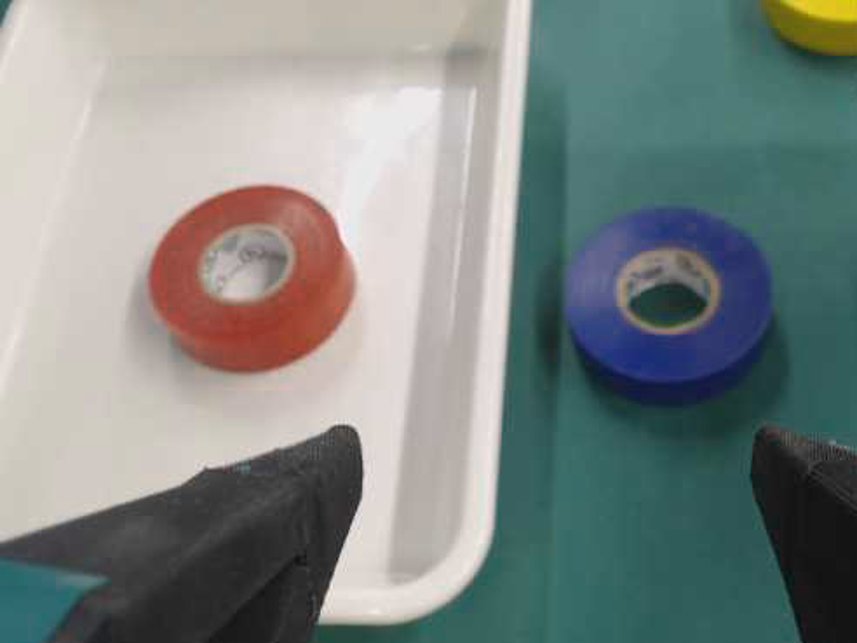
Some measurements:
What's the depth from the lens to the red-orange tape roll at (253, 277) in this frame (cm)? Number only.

43.1

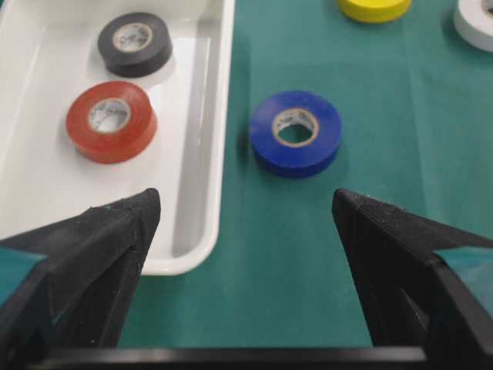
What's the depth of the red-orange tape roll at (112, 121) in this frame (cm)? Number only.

43.4

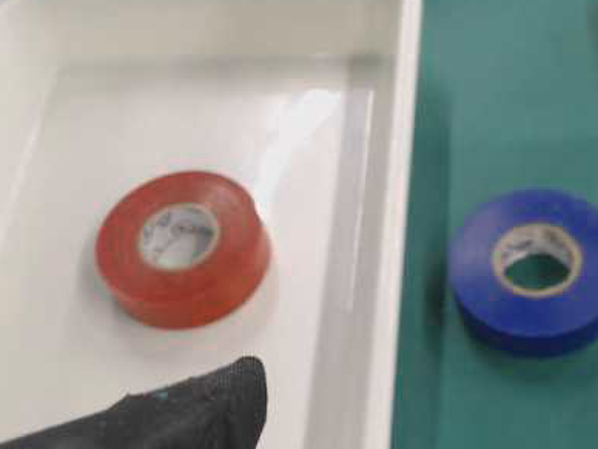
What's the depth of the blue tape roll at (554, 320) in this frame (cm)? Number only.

39.8

